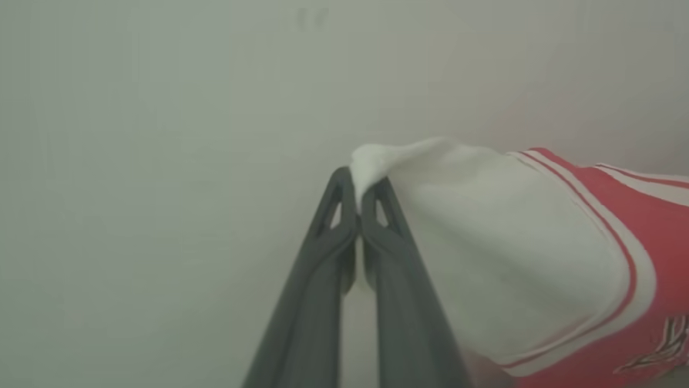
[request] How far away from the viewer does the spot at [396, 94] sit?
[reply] 26.6 cm
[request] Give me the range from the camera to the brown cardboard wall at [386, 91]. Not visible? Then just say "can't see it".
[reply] can't see it
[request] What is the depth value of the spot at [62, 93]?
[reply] 24.4 cm
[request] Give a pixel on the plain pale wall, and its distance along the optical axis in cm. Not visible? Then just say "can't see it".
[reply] [117, 78], 24.4 cm
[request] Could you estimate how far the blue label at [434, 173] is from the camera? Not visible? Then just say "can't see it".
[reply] can't see it
